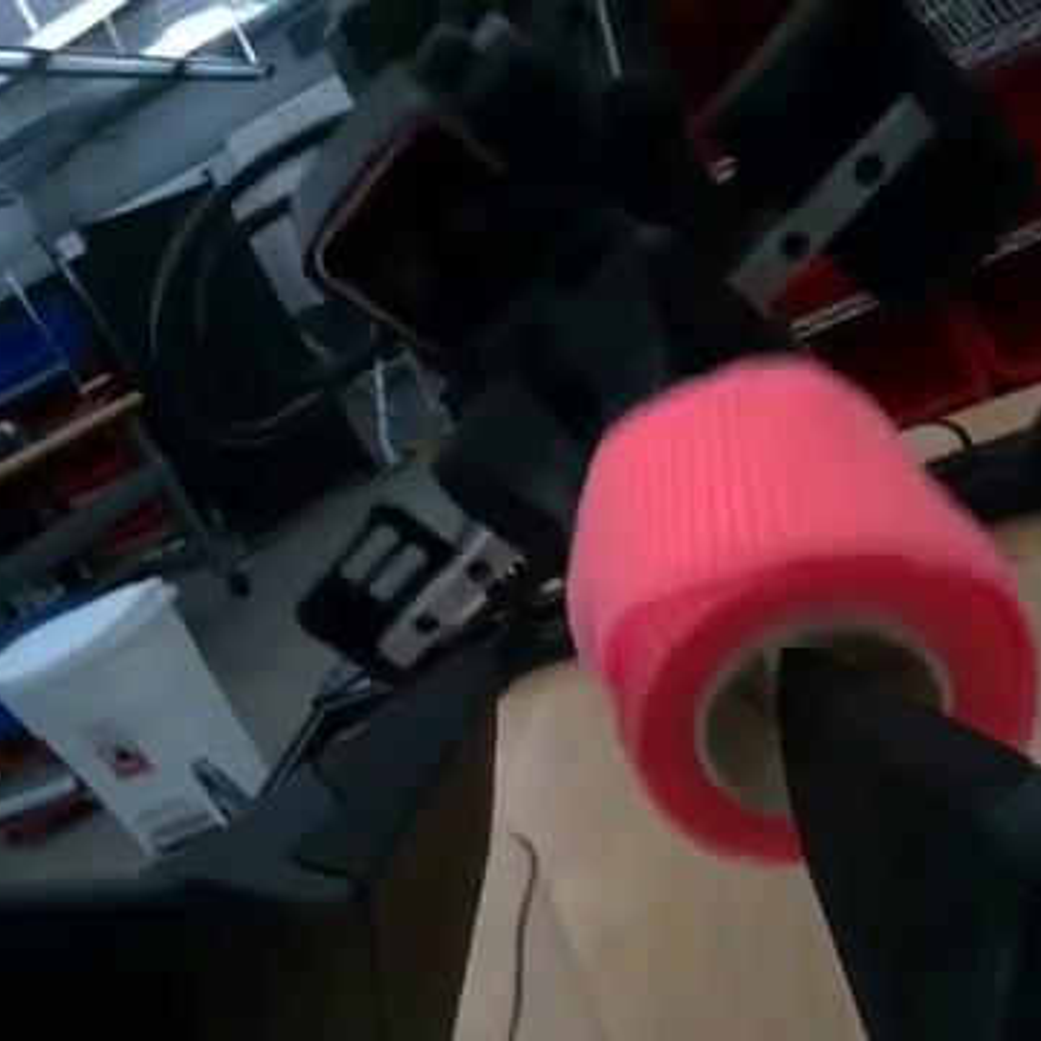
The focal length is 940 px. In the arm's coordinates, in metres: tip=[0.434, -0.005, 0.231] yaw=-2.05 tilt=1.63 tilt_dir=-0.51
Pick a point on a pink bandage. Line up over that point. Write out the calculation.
Pink bandage: at (805, 591)
Where the gripper would land: (647, 691)
Error right in the picture ≈ 0.021 m
Error up in the picture ≈ -0.007 m (measured parallel to the ground, though from here the point appears above the landing spot)
Picture right, in the arm's axes = (cos(yaw), sin(yaw)) = (cos(-2.05), sin(-2.05)) = (-0.461, -0.887)
Picture up, in the arm's axes = (-sin(yaw), cos(yaw)) = (0.887, -0.461)
Move = error right × picture right + error up × picture up = 0.021 × (-0.461, -0.887) + (-0.007) × (0.887, -0.461) = (-0.016, -0.015) m
Goal = tip + move = (0.434, -0.005) + (-0.016, -0.015) = (0.418, -0.020) m
Length of the move = √((-0.016)² + (-0.015)²) = 0.022 m
Lined up already (within 0.02 m)? 0.022 ≥ 0.02, so no
